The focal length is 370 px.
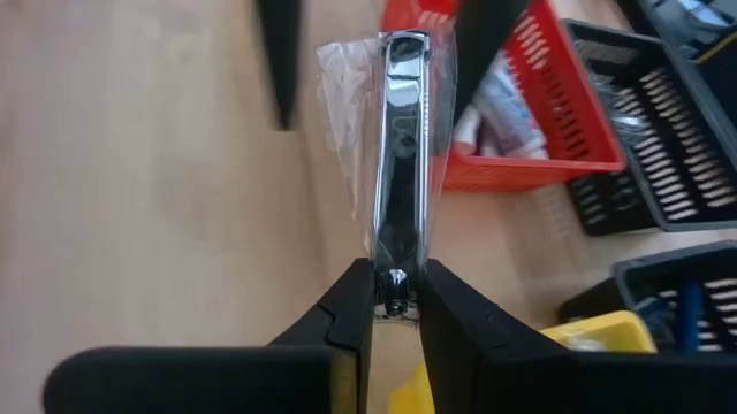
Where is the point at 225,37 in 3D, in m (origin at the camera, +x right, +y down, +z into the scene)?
(-0.082, -0.099, 0.216)

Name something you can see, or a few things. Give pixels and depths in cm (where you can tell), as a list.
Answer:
- clear wrapper (402, 127)
- red basket (541, 166): 18.3 cm

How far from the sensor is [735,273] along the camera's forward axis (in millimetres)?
215

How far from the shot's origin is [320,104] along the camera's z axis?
0.721ft

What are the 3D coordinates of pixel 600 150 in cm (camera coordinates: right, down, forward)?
(13.4, -3.3, 21.2)

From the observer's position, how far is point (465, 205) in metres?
0.23

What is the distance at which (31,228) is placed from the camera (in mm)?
147

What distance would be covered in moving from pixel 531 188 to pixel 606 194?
0.04 metres

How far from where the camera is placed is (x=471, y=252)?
0.22 meters

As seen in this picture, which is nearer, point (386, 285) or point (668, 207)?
point (386, 285)

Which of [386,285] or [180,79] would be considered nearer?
[386,285]

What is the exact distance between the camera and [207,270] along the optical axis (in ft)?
0.54

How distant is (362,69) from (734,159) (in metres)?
0.29

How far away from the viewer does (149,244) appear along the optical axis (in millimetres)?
159

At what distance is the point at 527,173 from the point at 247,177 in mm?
145

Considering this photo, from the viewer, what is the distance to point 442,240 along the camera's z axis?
0.21 metres

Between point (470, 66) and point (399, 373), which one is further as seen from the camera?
point (399, 373)

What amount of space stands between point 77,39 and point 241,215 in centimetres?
12.2
